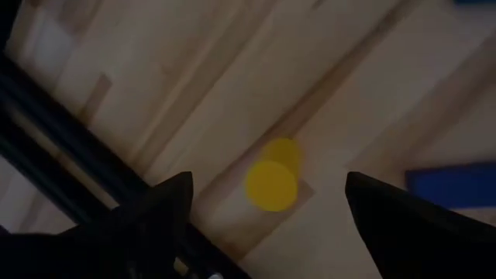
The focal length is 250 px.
Prompt: Euclidean distance, fingertips → the yellow block? Report lengths in cm. Round it.
Response: 2 cm.

